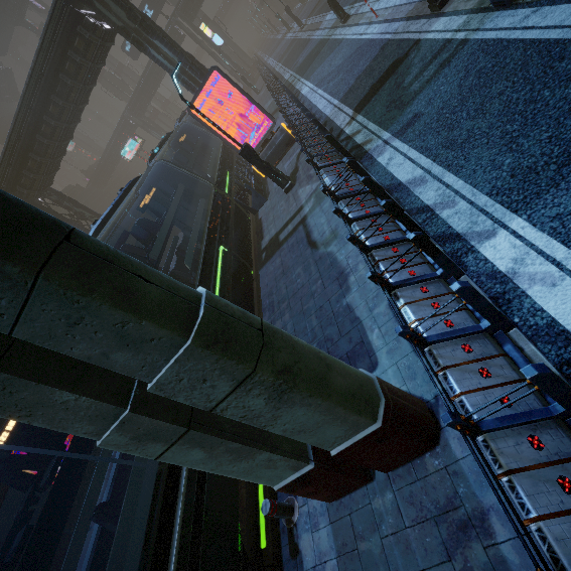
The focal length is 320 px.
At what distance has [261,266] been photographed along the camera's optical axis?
39.3 ft

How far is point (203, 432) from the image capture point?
135 inches

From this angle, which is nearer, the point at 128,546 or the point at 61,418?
the point at 61,418

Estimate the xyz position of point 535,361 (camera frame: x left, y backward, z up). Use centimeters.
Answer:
(-297, -384, -90)

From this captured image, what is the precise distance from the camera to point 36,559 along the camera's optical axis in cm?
375

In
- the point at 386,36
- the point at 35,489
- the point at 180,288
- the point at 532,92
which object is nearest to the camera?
the point at 180,288

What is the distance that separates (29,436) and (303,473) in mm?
4078

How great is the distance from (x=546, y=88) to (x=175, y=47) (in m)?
20.5

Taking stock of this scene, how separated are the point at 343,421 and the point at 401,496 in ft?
5.77

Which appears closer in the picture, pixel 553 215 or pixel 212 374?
pixel 212 374

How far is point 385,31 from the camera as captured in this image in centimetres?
1365

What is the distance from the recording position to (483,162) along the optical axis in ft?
19.7

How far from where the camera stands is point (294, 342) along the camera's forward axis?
3.36 meters

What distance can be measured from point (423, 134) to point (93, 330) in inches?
329

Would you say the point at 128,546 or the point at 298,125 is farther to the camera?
the point at 298,125

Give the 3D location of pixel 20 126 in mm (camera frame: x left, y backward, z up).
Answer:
(15916, -19397, 9537)

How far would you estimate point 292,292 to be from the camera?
9.23 m

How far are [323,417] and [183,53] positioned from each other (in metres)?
24.0

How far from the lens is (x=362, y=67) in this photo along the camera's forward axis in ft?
45.1

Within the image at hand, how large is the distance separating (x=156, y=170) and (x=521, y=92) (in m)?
13.0

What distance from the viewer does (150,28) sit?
1760 cm

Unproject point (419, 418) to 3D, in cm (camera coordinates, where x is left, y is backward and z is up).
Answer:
(-171, -410, -170)

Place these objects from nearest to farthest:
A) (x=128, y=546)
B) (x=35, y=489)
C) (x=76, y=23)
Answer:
1. (x=128, y=546)
2. (x=35, y=489)
3. (x=76, y=23)
